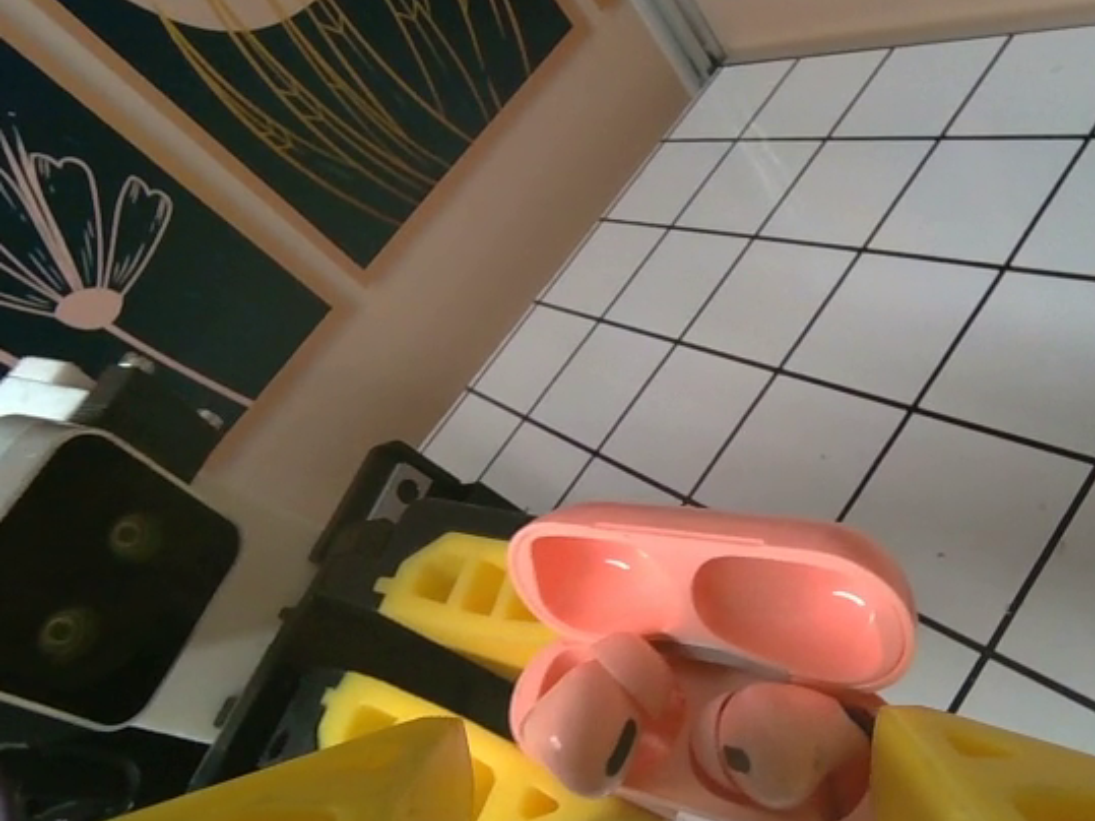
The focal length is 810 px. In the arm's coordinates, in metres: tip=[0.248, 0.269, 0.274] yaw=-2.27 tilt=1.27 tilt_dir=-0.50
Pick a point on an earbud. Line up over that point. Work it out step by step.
Earbud: pixel (768, 738)
Going straight down, the gripper lands at: (725, 791)
Offset right in the image ≈ 0.009 m
Offset up in the image ≈ 0.003 m
Image right, in the arm's axes = (cos(yaw), sin(yaw)) = (cos(-2.27), sin(-2.27)) = (-0.644, -0.765)
Image up, in the arm's axes = (-sin(yaw), cos(yaw)) = (0.765, -0.644)
Move = offset right × image right + offset up × image up = 0.009 × (-0.644, -0.765) + 0.003 × (0.765, -0.644) = (-0.004, -0.009) m
New position = tip + move = (0.248, 0.269) + (-0.004, -0.009) = (0.244, 0.260) m
Length of the move = √((-0.004)² + (-0.009)²) = 0.010 m
Lined up before the move (within 0.02 m)? 0.010 < 0.02, so yes
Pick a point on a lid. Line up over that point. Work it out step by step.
Lid: pixel (801, 600)
Going straight down, the gripper lands at: (725, 791)
Offset right in the image ≈ 0.017 m
Offset up in the image ≈ 0.019 m
Image right, in the arm's axes = (cos(yaw), sin(yaw)) = (cos(-2.27), sin(-2.27)) = (-0.644, -0.765)
Image up, in the arm's axes = (-sin(yaw), cos(yaw)) = (0.765, -0.644)
Move = offset right × image right + offset up × image up = 0.017 × (-0.644, -0.765) + 0.019 × (0.765, -0.644) = (0.004, -0.025) m
New position = tip + move = (0.248, 0.269) + (0.004, -0.025) = (0.252, 0.244) m
Length of the move = √(0.004² + (-0.025)²) = 0.025 m
Lined up before the move (within 0.02 m)? 0.025 ≥ 0.02, so no
